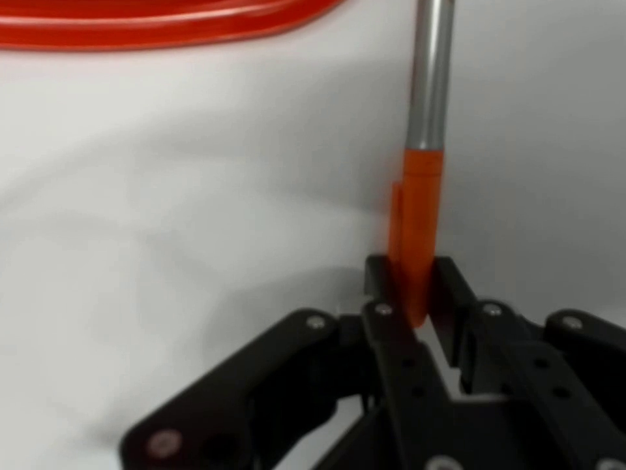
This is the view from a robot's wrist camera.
For this photo, is the spot at pixel (105, 138) or the spot at pixel (595, 162) closer to the camera? -> Looks like the spot at pixel (105, 138).
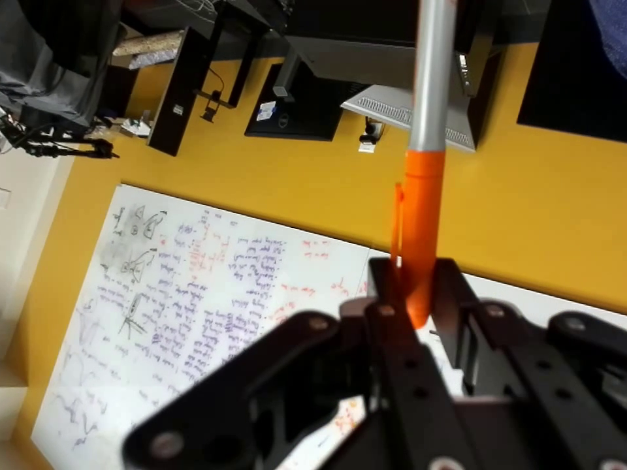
For this photo, is the pen at (429, 111) or the spot at pixel (189, 104) closer to the camera? -> Looks like the pen at (429, 111).
